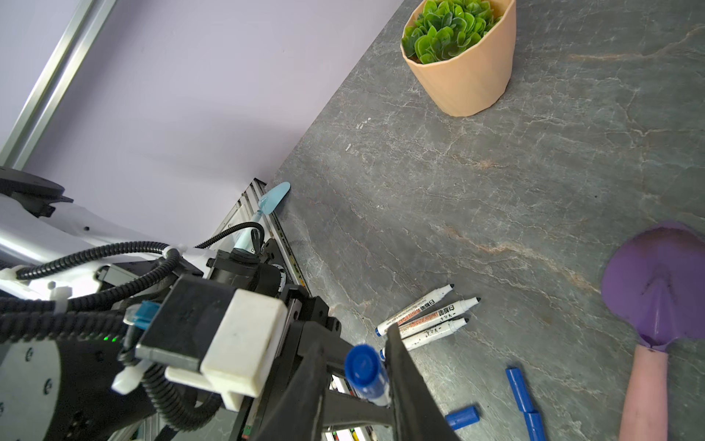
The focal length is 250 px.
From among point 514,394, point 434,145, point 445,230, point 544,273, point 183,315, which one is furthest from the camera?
point 434,145

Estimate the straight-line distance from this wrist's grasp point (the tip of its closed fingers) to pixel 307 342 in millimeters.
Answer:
74

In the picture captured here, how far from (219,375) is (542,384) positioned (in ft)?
0.984

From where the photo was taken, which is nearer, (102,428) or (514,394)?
(102,428)

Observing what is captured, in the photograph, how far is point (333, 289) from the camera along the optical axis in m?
0.426

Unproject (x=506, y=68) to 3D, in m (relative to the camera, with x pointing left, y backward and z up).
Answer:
(-0.195, -0.323, 0.176)

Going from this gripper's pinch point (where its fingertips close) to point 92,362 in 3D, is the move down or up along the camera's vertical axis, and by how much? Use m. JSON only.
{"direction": "down", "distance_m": 0.025}

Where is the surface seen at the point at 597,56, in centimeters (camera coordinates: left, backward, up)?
(-30.2, -30.9, 18.3)

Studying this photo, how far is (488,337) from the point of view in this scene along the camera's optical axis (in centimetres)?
28.2

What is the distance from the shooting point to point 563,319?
0.251m

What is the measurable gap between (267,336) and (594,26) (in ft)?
1.622

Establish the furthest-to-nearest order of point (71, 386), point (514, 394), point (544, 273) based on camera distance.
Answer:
point (544, 273) > point (514, 394) > point (71, 386)

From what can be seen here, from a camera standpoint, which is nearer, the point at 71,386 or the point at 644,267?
the point at 71,386

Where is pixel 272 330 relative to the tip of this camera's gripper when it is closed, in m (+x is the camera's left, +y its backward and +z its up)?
(0.033, -0.006, 0.006)

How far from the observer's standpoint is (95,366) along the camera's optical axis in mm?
133

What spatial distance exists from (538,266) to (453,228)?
102 mm

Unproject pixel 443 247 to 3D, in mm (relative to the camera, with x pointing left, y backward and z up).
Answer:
(-119, -342, -45)

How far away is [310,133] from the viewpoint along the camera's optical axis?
24.24 inches

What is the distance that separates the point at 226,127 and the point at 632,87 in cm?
69.5

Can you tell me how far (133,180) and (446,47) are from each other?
68.1 cm

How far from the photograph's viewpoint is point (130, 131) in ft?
1.661

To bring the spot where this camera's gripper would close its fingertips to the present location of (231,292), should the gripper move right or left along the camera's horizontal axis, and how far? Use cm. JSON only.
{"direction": "left", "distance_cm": 5.2}

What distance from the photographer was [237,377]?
0.089 m

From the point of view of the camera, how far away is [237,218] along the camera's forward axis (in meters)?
0.682

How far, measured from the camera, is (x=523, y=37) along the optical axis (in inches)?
14.76

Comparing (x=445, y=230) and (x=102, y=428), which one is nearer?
(x=102, y=428)

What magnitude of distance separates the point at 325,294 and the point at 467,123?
351mm
